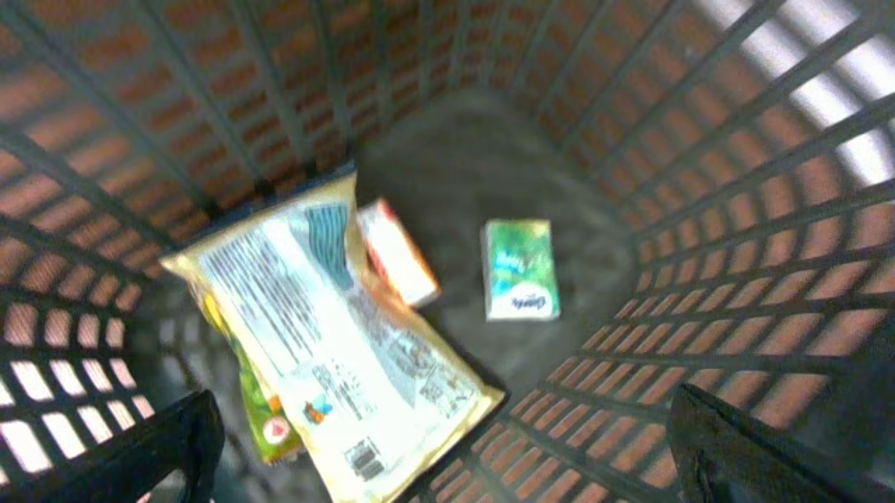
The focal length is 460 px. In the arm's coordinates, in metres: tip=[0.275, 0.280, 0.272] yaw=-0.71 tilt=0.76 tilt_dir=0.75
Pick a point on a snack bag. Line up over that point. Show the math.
Snack bag: at (383, 397)
Where the gripper would land: (411, 399)
Offset right in the picture ≈ -0.017 m
Offset up in the picture ≈ 0.001 m
Picture right, in the arm's axes = (cos(yaw), sin(yaw)) = (cos(-0.71), sin(-0.71)) = (0.758, -0.652)
Picture up, in the arm's axes = (-sin(yaw), cos(yaw)) = (0.652, 0.758)
Move = offset right × picture right + offset up × picture up = -0.017 × (0.758, -0.652) + 0.001 × (0.652, 0.758) = (-0.012, 0.012) m
Goal = tip + move = (0.275, 0.280) + (-0.012, 0.012) = (0.263, 0.292) m
Length of the move = √((-0.012)² + 0.012²) = 0.017 m
Lined up already (within 0.02 m)? 0.017 < 0.02, so yes
